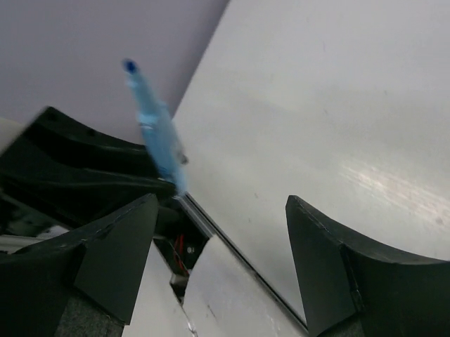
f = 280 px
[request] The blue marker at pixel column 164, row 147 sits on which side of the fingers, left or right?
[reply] left
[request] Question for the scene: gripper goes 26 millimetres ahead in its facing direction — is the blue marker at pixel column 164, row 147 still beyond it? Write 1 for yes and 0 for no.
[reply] 1
